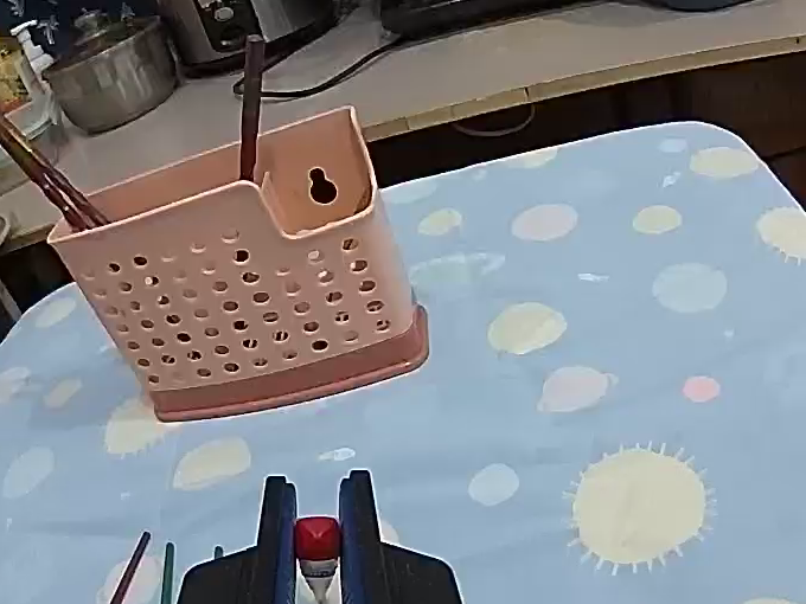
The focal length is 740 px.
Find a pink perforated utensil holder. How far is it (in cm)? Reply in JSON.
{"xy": [240, 296], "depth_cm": 40.9}
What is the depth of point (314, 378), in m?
0.441
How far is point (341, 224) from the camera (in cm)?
38.1
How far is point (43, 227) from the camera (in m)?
0.767
